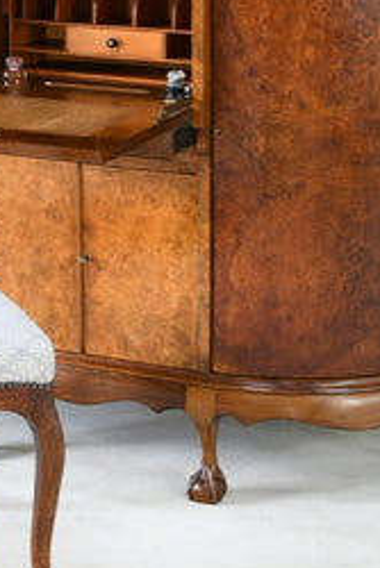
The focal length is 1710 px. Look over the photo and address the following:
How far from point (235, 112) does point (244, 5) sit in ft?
0.71

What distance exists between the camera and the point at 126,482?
3594 millimetres

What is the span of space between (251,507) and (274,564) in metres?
0.25

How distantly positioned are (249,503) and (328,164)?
0.71 meters

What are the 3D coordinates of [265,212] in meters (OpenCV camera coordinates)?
(0.15, -0.14, 3.42)

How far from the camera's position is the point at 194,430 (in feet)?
12.7

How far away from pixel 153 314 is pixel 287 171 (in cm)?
42

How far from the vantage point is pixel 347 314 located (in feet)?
11.4

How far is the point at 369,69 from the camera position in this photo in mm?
3329

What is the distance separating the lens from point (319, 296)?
3450 millimetres

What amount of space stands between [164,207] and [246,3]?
17.9 inches

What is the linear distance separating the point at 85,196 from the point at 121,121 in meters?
0.29

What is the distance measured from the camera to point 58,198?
3541mm

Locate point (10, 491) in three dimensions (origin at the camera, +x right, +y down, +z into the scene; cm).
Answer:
(-37, 43, 354)

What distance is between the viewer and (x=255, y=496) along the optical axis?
140 inches

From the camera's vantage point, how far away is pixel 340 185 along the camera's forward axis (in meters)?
3.39

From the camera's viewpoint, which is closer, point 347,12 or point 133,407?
point 347,12

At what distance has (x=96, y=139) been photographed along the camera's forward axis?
310 cm

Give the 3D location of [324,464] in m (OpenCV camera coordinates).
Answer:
(0.28, 0.38, 3.71)
